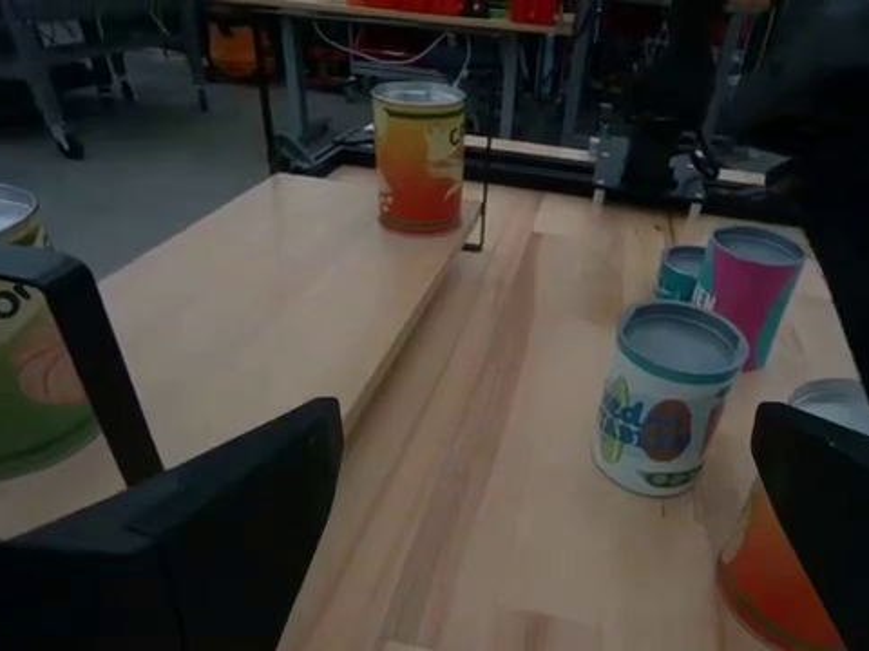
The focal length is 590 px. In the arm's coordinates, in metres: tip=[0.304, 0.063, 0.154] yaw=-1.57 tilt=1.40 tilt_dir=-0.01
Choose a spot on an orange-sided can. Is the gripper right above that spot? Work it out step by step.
Orange-sided can: pixel (419, 107)
Going straight down, the gripper lands: below the picture
Gap right in the picture ≈ -0.073 m
Gap up in the picture ≈ 0.335 m
Picture right, in the arm's axes = (cos(yaw), sin(yaw)) = (cos(-1.57), sin(-1.57)) = (0.001, -1.000)
Picture up, in the arm's axes = (-sin(yaw), cos(yaw)) = (1.000, 0.001)
Move = gap right × picture right + gap up × picture up = -0.073 × (0.001, -1.000) + 0.335 × (1.000, 0.001) = (0.335, 0.073) m
New position = tip + move = (0.304, 0.063) + (0.335, 0.073) = (0.639, 0.136) m
Distance to move = √(0.335² + 0.073²) = 0.343 m
Lined up (within 0.02 m)? 0.343 ≥ 0.02, so no
